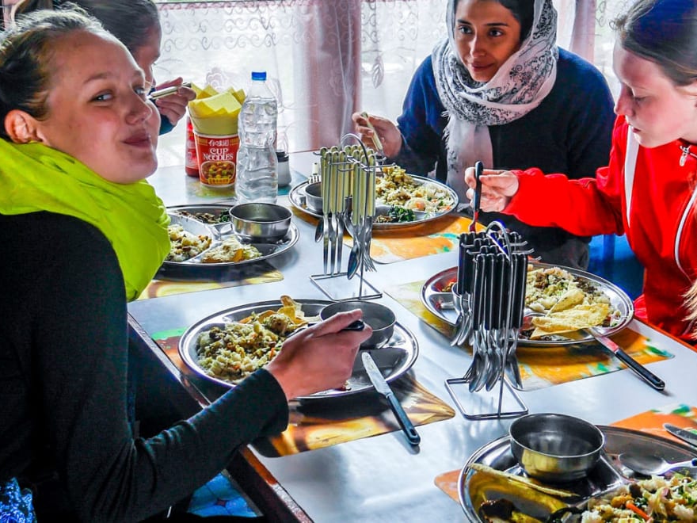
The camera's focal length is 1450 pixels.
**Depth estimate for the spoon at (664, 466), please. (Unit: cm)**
177.8

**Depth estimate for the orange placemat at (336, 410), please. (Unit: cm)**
189.3

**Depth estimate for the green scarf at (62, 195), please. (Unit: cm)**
174.6

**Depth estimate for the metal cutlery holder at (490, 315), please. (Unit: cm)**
188.1

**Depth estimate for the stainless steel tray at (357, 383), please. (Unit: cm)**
197.4

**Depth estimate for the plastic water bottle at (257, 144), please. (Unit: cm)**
277.5

